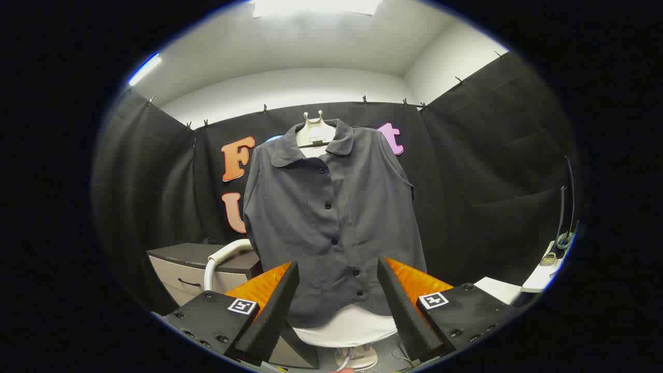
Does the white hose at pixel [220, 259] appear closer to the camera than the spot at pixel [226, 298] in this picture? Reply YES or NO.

NO

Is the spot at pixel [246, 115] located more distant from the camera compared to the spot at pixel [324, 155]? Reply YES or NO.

YES

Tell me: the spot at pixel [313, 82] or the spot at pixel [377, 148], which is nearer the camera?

the spot at pixel [377, 148]

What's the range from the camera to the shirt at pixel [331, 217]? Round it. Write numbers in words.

forty-one centimetres

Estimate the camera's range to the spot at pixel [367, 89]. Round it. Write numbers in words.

one hundred forty-six centimetres

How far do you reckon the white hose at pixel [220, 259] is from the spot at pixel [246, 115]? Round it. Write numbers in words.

one hundred thirty-two centimetres

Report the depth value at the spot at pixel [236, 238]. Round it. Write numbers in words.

one hundred nine centimetres

